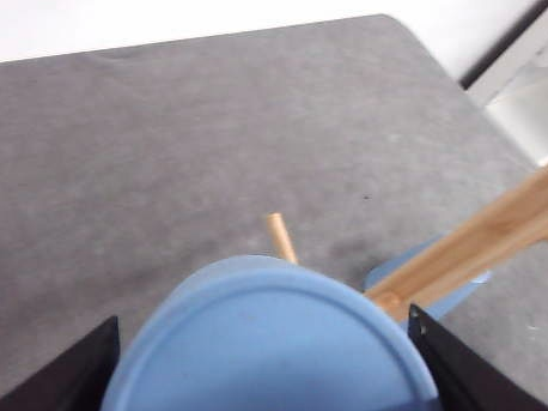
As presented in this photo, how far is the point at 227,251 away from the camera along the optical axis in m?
0.55

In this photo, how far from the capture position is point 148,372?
0.284 ft

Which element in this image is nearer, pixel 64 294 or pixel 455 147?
pixel 64 294

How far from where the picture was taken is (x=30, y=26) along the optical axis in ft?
1.73

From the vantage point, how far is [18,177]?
0.49m

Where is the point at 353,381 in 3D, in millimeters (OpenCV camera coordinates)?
(13, 29, 90)

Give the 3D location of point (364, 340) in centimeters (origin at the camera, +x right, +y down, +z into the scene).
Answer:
(1.5, 2.3, 9.2)

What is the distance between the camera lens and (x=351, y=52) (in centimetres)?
86.2

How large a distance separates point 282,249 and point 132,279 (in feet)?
0.60

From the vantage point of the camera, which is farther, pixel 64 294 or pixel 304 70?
pixel 304 70

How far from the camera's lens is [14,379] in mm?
396

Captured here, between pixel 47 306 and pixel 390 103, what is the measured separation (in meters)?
0.58

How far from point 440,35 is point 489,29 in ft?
0.80

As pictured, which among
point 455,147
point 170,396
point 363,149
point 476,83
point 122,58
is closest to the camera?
point 170,396

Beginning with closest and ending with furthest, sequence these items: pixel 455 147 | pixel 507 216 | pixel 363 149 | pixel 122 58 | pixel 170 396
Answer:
pixel 170 396 < pixel 507 216 < pixel 122 58 < pixel 363 149 < pixel 455 147

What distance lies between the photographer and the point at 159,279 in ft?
1.62

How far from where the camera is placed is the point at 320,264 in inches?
23.21

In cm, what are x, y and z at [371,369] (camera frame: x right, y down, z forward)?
(1.6, 2.7, 9.1)

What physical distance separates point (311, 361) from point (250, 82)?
2.126 feet

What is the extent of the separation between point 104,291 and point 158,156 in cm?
16.8

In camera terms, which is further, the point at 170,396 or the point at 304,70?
the point at 304,70

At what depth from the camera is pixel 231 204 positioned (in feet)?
1.91

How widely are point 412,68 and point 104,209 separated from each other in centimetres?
61.1
